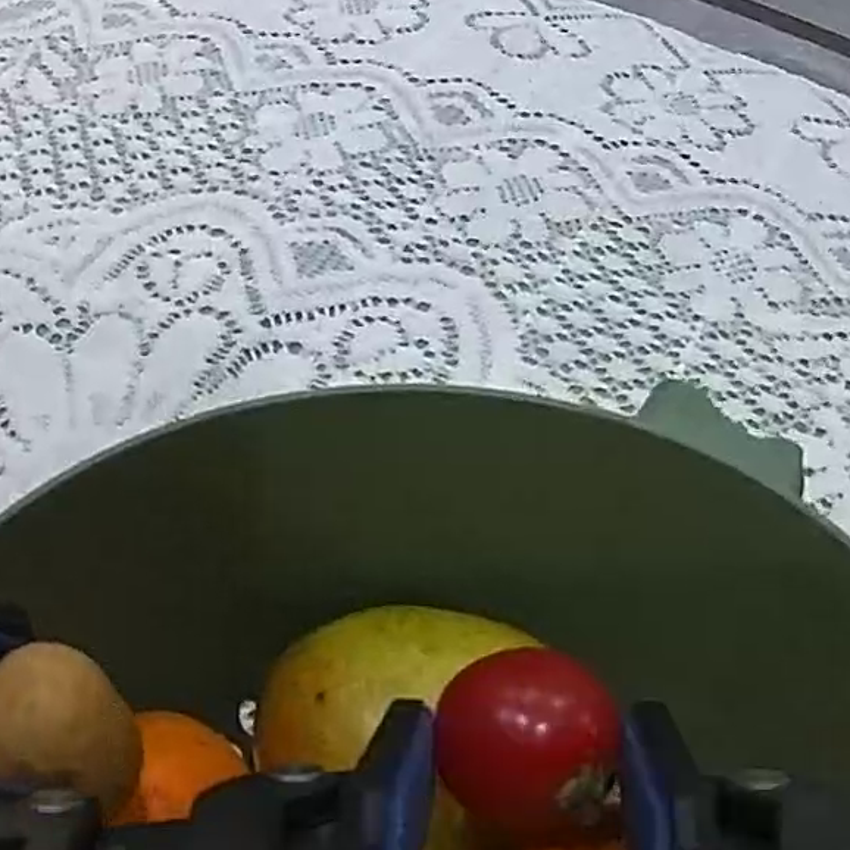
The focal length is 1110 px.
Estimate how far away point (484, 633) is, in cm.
19.8
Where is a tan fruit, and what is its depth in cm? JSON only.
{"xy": [52, 722], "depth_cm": 13.3}
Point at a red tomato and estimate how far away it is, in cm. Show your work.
Pixel: (527, 728)
Edge pixels: (527, 649), (527, 837)
Apparent span = 837 - 649 = 188 px
Physical span ~ 2.6 cm
Depth = focal length * physical span / apparent span = 1110 * 2.6 / 188 = 15.4 cm
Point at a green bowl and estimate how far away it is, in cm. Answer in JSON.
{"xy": [183, 556], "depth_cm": 19.2}
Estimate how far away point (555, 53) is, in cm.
42.8
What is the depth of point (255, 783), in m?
0.10
